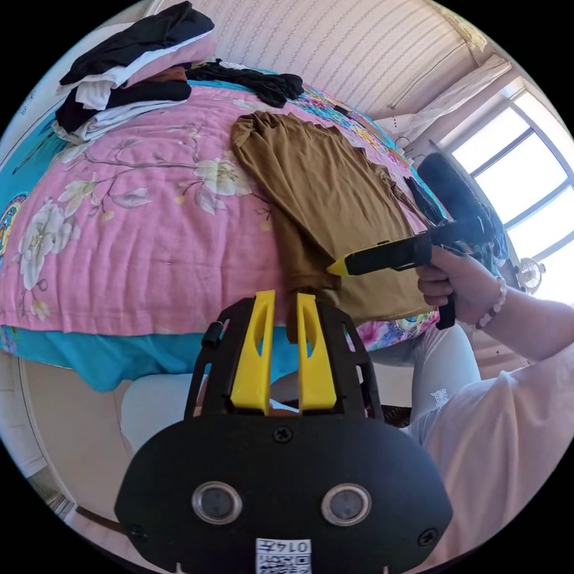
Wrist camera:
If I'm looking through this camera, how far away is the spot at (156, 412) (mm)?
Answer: 147
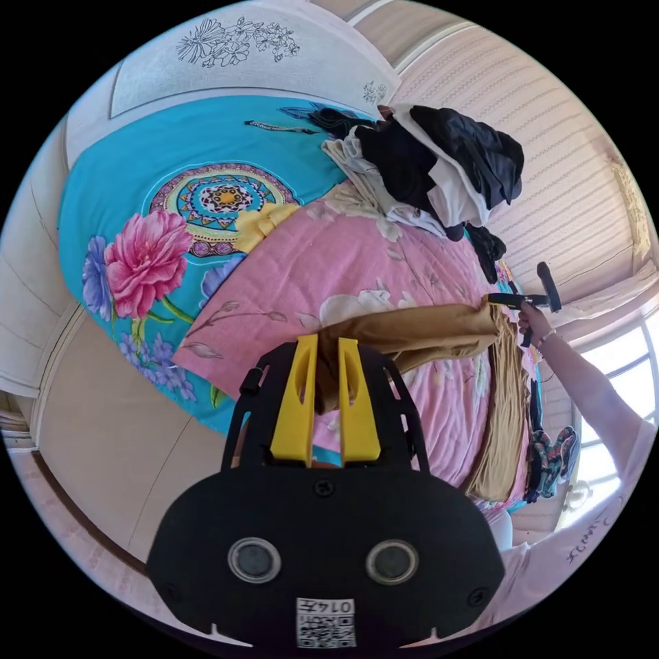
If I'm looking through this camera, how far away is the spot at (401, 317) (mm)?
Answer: 233
